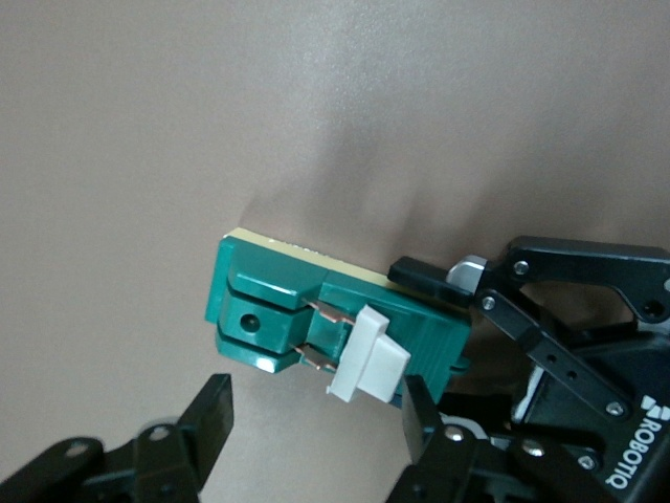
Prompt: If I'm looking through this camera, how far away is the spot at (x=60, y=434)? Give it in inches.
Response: around 10.2 in

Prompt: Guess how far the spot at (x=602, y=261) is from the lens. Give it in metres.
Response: around 0.137 m

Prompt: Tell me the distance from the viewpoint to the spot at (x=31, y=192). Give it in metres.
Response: around 0.216 m

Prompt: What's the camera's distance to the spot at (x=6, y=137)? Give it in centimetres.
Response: around 21.0 cm

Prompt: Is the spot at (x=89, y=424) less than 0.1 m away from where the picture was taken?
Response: nope

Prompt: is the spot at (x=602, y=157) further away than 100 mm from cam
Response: yep

